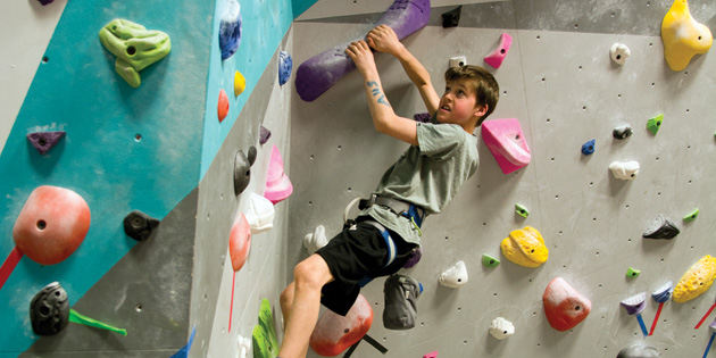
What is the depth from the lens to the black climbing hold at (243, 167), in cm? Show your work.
Edges: (250, 146), (236, 196)
Actual size across the view ≈ 13.9 cm
Size in the image = √((250 − 236)² + (196 − 146)²) = 52 px
Focal length ≈ 620 px
Depth = focal length × actual size ÷ size in the image = 620 × 13.9 ÷ 52 = 165.7 cm
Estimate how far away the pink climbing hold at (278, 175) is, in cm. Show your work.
Edges: (278, 148), (272, 203)
Actual size across the view ≈ 20.6 cm
Size in the image = √((278 − 272)² + (203 − 148)²) = 55 px
Depth = focal length × actual size ÷ size in the image = 620 × 20.6 ÷ 55 = 232.2 cm
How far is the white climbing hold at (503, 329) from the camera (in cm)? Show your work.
Edges: (488, 328), (515, 328)
Actual size across the view ≈ 12.6 cm
Size in the image = 515 − 488 = 27 px
Depth = focal length × actual size ÷ size in the image = 620 × 12.6 ÷ 27 = 289.3 cm
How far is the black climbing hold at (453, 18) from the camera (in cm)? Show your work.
Edges: (461, 6), (443, 27)
Actual size across the view ≈ 12.1 cm
Size in the image = √((461 − 443)² + (27 − 6)²) = 28 px
Depth = focal length × actual size ÷ size in the image = 620 × 12.1 ÷ 28 = 267.9 cm
